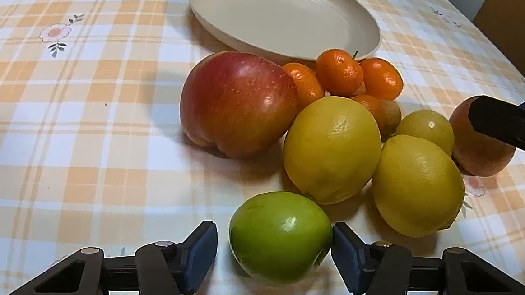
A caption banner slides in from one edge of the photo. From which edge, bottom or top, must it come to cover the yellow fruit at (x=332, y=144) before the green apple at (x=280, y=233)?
top

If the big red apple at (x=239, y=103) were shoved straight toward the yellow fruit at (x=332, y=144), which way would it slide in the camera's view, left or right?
right

